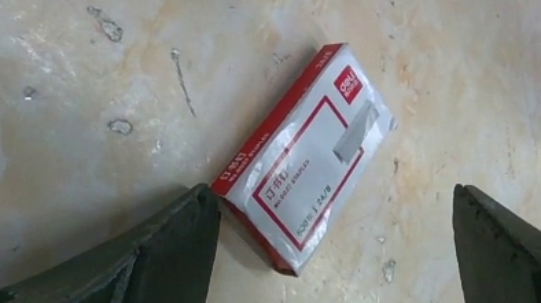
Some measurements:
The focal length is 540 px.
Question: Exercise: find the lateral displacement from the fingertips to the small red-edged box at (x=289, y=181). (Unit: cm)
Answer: 1.4 centimetres left

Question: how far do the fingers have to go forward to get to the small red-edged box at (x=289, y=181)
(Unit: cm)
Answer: 1.1 centimetres

